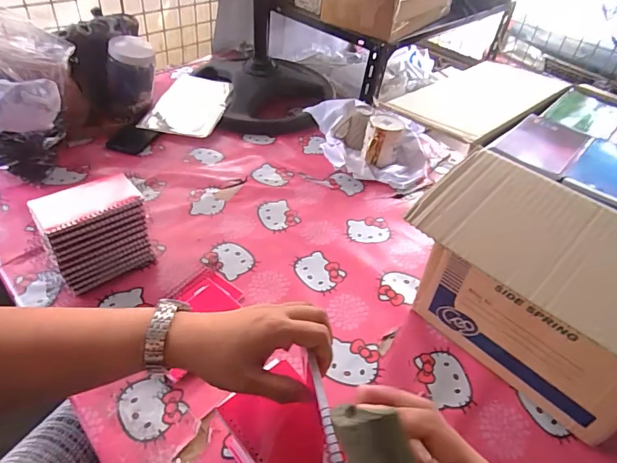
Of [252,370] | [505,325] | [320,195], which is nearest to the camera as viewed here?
[252,370]

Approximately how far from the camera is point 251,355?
1.104 ft

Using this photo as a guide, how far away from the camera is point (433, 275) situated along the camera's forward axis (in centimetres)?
60.2

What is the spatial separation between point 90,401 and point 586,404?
0.598 metres

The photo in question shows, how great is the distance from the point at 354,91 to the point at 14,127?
2.859ft

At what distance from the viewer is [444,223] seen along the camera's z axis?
1.347 feet

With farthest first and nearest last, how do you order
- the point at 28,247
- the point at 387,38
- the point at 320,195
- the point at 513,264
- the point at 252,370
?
the point at 387,38 → the point at 320,195 → the point at 28,247 → the point at 513,264 → the point at 252,370

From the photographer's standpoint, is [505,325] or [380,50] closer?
[505,325]

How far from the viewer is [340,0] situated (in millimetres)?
1066

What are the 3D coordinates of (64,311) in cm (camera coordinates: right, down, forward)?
(-20.5, 6.7, 35.7)

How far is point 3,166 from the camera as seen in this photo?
771 mm

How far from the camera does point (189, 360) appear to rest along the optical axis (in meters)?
0.338

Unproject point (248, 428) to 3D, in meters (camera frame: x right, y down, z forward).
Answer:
(-0.053, 0.177, 0.384)

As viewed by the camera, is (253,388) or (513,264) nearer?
(253,388)

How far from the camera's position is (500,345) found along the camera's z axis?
22.49 inches

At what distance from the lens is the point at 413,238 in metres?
0.800

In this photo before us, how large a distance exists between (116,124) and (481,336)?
86.7cm

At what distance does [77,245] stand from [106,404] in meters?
0.215

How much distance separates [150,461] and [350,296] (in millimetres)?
352

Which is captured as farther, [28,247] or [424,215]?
[28,247]

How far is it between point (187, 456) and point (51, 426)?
0.202 m

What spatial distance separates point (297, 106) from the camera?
112.2 cm

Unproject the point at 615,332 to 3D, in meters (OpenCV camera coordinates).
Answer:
(0.241, 0.079, 0.333)
